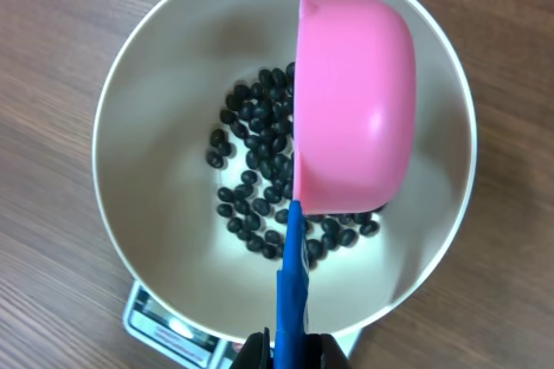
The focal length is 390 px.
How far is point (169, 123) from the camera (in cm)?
21.3
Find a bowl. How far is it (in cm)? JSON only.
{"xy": [199, 46], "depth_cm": 19.5}
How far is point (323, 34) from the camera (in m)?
0.108
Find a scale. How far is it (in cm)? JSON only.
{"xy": [199, 350], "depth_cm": 26.1}
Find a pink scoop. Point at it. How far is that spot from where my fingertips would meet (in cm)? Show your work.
Where the fingertips would meet: at (293, 353), depth ≈ 9.5 cm
Pink scoop: at (354, 99), depth ≈ 10.5 cm
Ahead = object depth − fingertip depth = 10.5 − 9.5 = 1.0 cm
Right of the fingertips ≈ 1.7 cm
Down from the fingertips ≈ -6.6 cm
Total distance = √(ahead² + right² + down²) = √(1.0² + 1.7² + (-6.6)²) = 6.9 cm
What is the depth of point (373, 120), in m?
0.105
